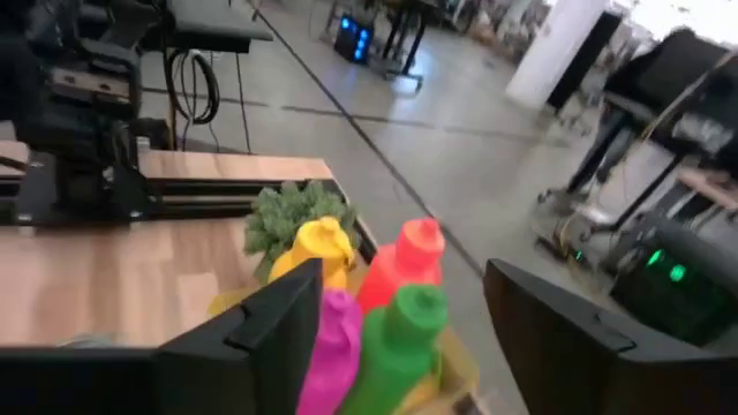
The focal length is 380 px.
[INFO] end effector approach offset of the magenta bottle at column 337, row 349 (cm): 11.0
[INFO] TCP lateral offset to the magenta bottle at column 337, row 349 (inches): 1.3 to the left
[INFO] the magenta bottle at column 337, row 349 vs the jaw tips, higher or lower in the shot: lower
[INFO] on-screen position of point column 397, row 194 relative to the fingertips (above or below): above
